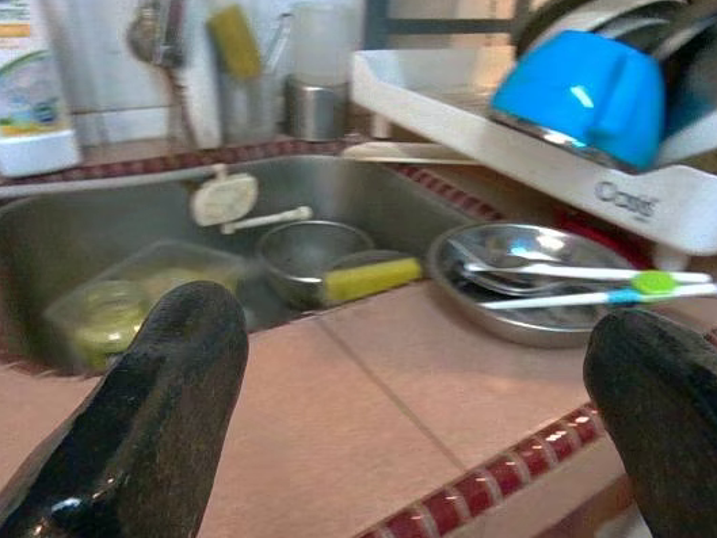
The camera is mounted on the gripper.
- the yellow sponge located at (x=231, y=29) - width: 3.9 cm
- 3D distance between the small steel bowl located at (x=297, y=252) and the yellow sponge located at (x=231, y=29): 24.9 cm
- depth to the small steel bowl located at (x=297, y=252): 65.7 cm
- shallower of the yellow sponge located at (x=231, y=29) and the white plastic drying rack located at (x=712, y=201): the white plastic drying rack
